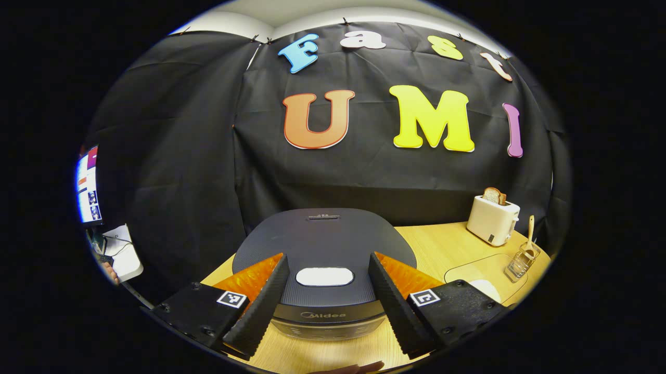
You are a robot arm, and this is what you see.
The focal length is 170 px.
i need the depth for the white oval button at x=325, y=277
Report lengths in m. Leave out the unit.
Answer: 0.132
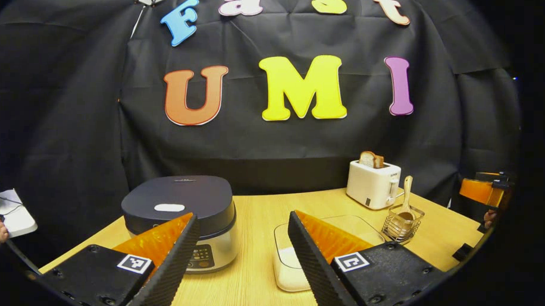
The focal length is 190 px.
i need the depth for the rice cooker at x=185, y=195
Report lengths in m. Leave out the unit.
Answer: 0.309
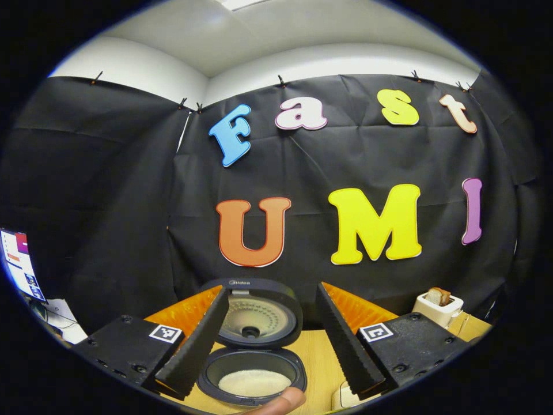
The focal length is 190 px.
i need the depth for the rice cooker at x=253, y=346
Report lengths in m. Leave out the unit.
Answer: 0.269
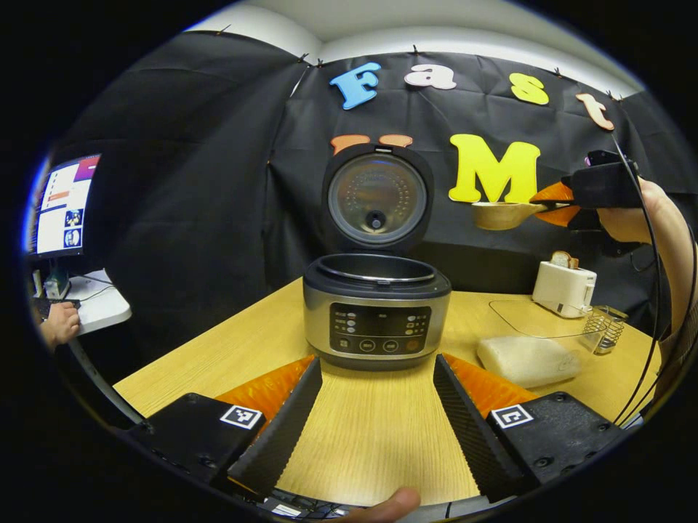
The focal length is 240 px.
i need the depth for the rice cooker at x=376, y=319
Report lengths in m. Leave out the unit.
Answer: 0.240
